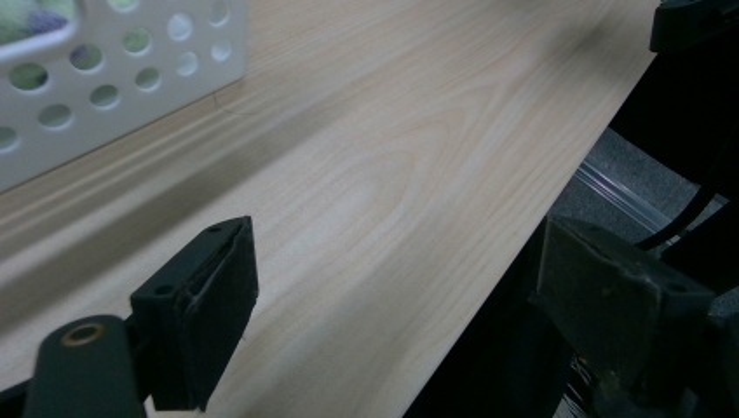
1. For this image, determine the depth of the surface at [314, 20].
~20.5 cm
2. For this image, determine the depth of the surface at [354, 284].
~13.4 cm
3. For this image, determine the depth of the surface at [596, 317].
~7.2 cm
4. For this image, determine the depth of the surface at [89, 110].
~12.0 cm
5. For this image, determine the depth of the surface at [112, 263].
~11.8 cm
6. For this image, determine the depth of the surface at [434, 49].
~21.7 cm
